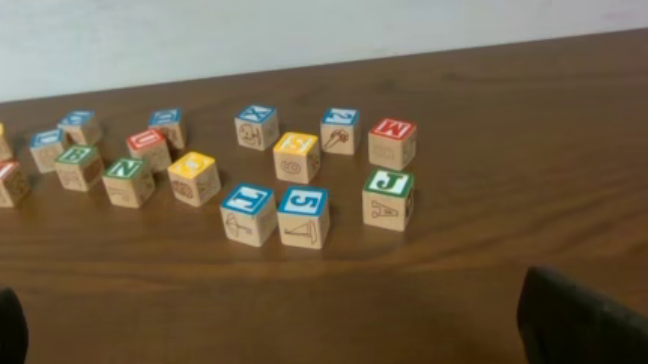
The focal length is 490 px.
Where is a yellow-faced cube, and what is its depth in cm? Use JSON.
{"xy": [194, 176], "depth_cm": 38.5}
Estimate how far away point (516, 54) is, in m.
0.552
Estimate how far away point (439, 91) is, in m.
0.509
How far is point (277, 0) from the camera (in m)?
0.568
